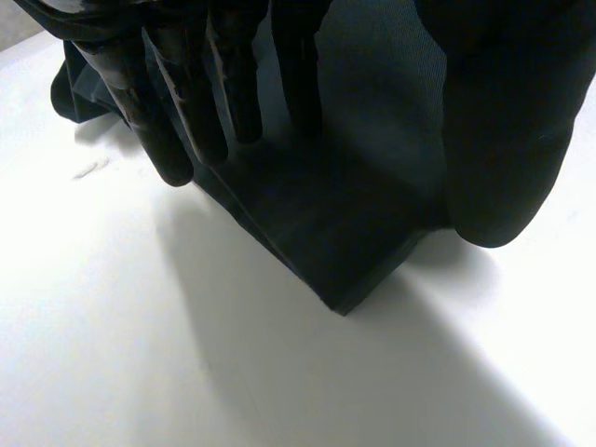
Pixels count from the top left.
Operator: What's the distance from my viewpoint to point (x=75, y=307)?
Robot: about 166 mm
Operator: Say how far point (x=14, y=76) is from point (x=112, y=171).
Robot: about 391 mm
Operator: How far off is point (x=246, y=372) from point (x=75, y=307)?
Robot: about 91 mm
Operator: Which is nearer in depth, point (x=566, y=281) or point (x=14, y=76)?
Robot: point (x=566, y=281)
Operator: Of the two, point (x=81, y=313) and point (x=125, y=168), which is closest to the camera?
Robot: point (x=81, y=313)
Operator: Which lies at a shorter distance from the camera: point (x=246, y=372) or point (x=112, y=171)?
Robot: point (x=246, y=372)
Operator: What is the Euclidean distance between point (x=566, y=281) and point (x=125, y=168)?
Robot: about 233 mm
